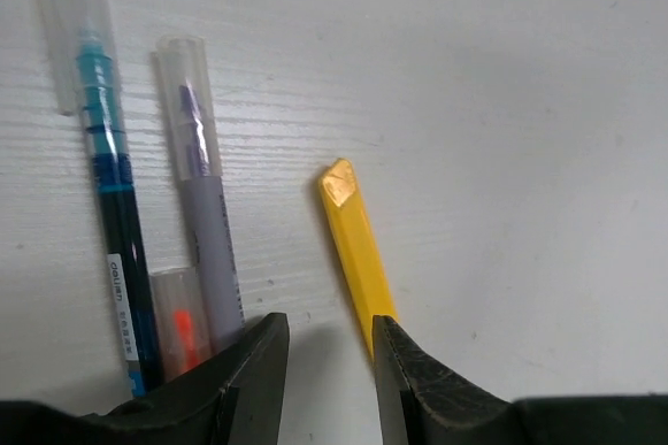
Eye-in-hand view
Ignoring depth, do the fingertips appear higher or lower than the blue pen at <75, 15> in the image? lower
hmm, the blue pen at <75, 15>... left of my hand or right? left
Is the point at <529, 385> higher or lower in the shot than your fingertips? lower
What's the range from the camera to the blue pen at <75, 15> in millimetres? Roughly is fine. 114mm
